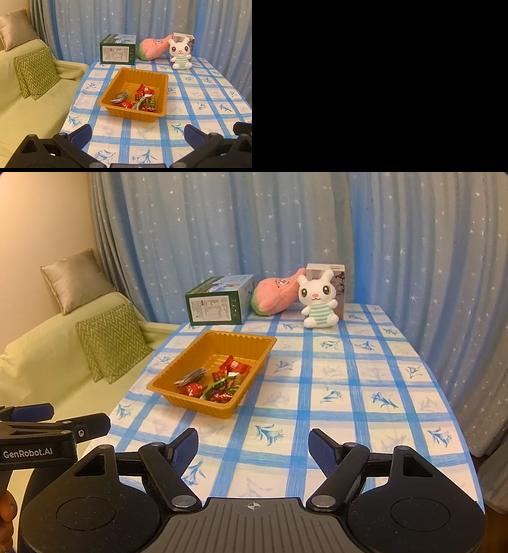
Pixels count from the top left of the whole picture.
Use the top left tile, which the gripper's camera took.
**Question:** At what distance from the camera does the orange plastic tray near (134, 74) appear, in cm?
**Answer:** around 63.3 centimetres

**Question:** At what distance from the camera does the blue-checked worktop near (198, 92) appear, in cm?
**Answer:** around 62.3 centimetres

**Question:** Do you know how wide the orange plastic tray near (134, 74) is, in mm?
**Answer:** around 216 millimetres

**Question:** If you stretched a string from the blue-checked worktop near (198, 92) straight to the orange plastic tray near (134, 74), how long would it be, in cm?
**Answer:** around 31.5 centimetres

